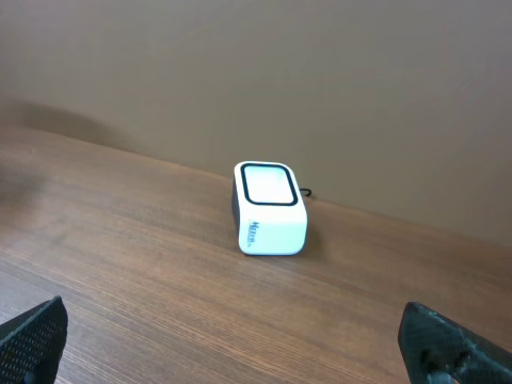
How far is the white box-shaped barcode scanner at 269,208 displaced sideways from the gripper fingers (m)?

0.044 meters right, roughly.

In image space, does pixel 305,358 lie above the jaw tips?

No.

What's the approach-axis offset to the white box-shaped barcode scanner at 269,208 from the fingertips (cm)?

About 32.6 centimeters along the axis.

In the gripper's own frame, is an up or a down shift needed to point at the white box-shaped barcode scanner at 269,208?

It's down in the gripper's frame.

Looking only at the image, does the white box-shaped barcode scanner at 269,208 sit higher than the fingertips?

Yes.

